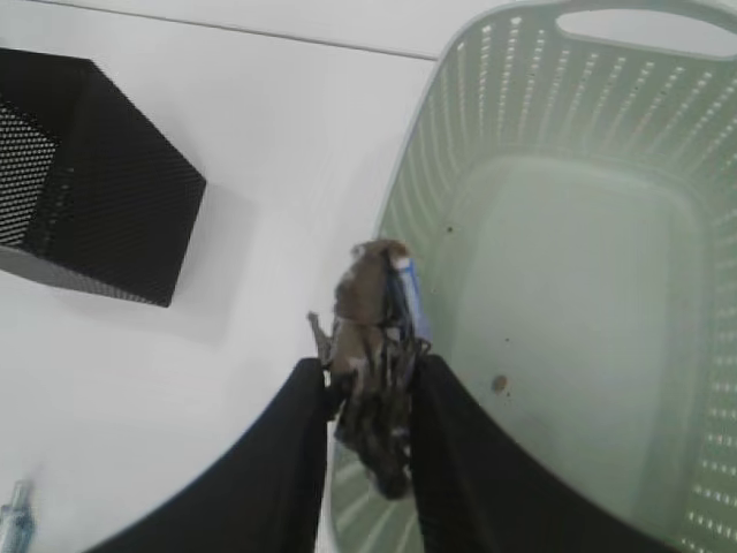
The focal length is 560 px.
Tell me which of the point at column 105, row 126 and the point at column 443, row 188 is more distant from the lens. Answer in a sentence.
Between the point at column 105, row 126 and the point at column 443, row 188, the more distant from the lens is the point at column 443, row 188.

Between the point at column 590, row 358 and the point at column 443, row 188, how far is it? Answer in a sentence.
Between the point at column 443, row 188 and the point at column 590, row 358, the distance is 0.101 meters.

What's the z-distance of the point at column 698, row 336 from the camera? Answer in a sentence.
The point at column 698, row 336 appears at a camera distance of 0.248 meters.

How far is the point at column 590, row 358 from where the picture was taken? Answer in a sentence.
Looking through the camera, the point at column 590, row 358 is about 0.251 meters away.

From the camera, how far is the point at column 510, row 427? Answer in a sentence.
The range from the camera to the point at column 510, row 427 is 0.247 meters.

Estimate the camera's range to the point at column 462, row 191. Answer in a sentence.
The estimated depth of the point at column 462, row 191 from the camera is 0.276 meters.

